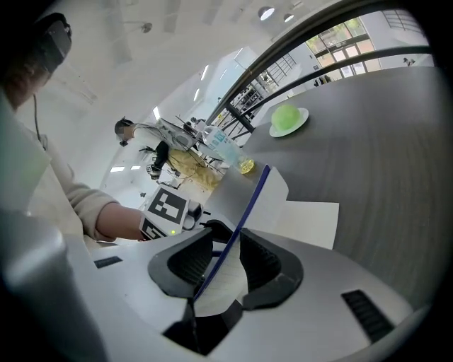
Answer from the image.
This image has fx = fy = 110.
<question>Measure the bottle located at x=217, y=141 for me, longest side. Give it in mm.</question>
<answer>Roughly 191 mm.</answer>
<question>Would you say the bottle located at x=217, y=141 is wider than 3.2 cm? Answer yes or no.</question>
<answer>Yes.</answer>
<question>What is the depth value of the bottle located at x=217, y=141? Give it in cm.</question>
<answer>Maybe 29.0 cm.</answer>
